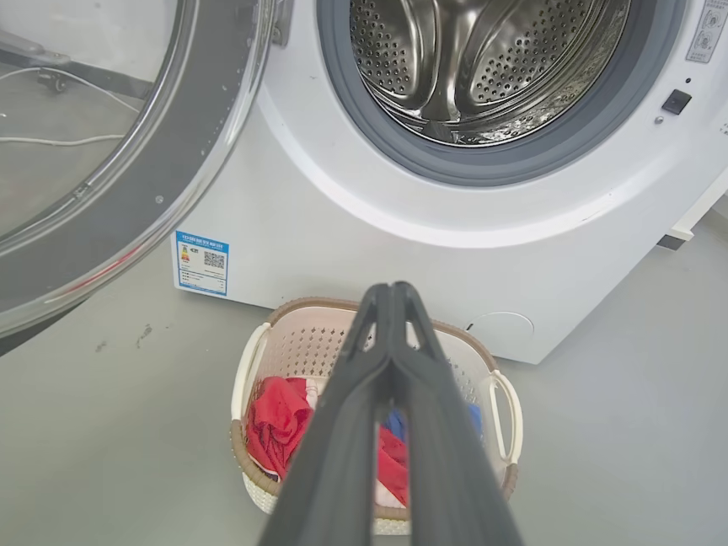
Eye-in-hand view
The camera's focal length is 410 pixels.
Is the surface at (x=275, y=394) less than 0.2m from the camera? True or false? false
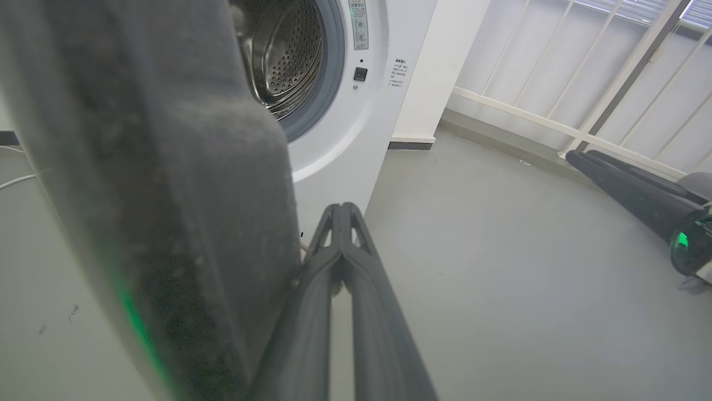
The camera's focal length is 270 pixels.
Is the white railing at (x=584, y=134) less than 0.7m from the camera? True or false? false
